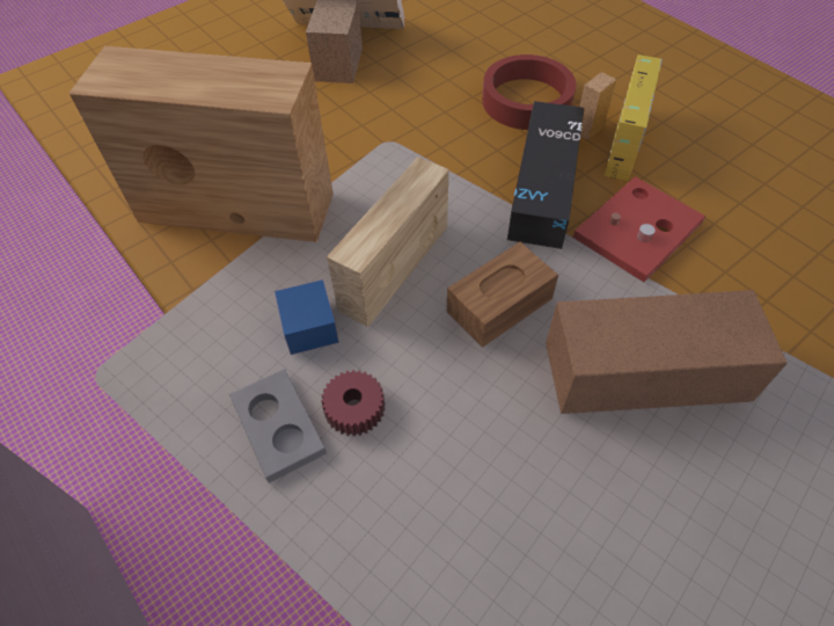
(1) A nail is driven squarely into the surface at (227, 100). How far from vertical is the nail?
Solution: 0°.
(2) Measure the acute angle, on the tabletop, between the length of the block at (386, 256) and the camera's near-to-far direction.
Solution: 33°.
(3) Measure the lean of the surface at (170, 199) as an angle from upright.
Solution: 0°.
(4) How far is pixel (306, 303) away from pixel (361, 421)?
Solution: 10.5 centimeters.
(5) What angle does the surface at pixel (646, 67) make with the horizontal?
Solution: 0°.
